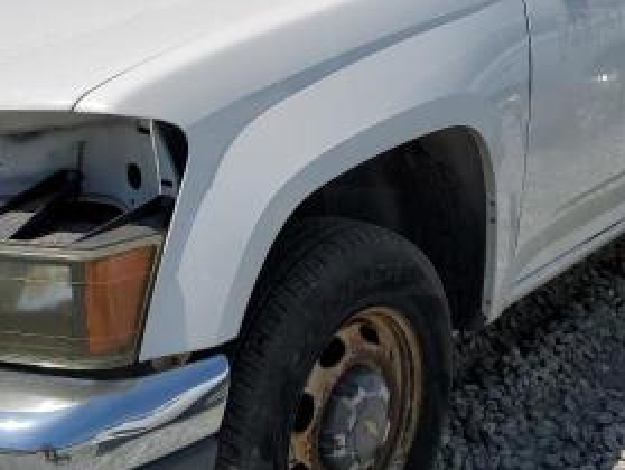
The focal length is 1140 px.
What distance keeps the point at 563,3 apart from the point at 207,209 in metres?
1.28

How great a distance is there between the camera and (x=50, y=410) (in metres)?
1.77

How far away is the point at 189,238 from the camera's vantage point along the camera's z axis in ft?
6.09

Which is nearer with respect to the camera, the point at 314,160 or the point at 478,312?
the point at 314,160

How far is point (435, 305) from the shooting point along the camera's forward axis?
2516 millimetres

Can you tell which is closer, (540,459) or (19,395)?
(19,395)

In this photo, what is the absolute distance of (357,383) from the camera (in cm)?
238

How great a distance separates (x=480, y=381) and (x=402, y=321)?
1.12 metres

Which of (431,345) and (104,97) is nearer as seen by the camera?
(104,97)

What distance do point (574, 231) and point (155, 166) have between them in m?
1.56

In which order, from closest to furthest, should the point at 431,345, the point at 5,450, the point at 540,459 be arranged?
the point at 5,450, the point at 431,345, the point at 540,459

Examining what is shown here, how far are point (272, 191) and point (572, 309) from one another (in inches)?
91.3

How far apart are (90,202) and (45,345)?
287mm

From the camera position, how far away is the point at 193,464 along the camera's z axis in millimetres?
1883

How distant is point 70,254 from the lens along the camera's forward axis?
1748 millimetres

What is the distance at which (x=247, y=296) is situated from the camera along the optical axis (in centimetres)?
195

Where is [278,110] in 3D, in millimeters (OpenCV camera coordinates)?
(-60, -220, 2016)

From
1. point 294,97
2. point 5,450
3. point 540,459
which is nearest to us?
point 5,450

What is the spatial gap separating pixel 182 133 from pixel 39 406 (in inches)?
19.2

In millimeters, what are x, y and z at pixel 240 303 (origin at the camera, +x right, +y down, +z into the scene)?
(-121, 114, 1932)

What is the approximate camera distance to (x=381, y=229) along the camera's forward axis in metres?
2.39

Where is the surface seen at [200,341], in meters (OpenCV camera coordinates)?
(-0.18, 0.17, 1.88)

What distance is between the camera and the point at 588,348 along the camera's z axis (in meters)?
3.79
